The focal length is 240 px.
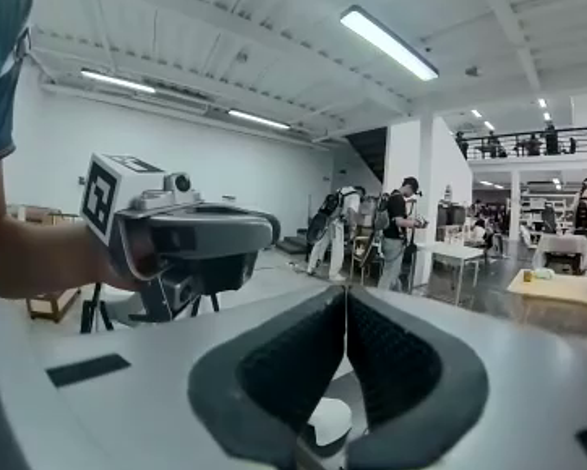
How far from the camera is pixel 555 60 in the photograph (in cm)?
108.3

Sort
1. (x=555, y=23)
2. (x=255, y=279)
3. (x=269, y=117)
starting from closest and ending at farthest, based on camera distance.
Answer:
(x=555, y=23) → (x=255, y=279) → (x=269, y=117)

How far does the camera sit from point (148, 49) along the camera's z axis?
2448 mm

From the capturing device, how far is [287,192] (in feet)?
18.24

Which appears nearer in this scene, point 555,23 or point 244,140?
point 555,23

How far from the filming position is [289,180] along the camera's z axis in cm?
547.6

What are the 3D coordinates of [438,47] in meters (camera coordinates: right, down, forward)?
(1.359, -1.781, 1.595)

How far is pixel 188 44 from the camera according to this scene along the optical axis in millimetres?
2298

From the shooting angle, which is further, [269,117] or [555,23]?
[269,117]

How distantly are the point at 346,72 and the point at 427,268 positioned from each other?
9.199 ft

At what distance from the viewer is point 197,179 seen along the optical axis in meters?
4.92

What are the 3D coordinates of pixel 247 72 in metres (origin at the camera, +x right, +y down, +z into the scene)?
(-0.746, -2.185, 2.912)

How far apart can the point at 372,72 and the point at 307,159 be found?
311.9 cm

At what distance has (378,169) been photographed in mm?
4633

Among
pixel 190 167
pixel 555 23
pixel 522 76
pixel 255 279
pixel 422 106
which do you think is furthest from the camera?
pixel 190 167

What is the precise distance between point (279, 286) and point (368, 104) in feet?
10.37

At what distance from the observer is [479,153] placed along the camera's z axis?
4.09 m

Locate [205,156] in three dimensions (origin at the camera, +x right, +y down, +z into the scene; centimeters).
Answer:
(-186.2, -152.4, 483.4)

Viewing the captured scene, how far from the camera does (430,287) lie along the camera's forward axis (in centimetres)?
291.4

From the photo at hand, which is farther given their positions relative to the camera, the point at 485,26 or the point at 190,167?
the point at 190,167

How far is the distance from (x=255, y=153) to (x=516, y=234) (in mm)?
5960

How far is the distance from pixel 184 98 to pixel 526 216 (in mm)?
7326

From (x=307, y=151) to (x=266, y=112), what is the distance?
1.52m
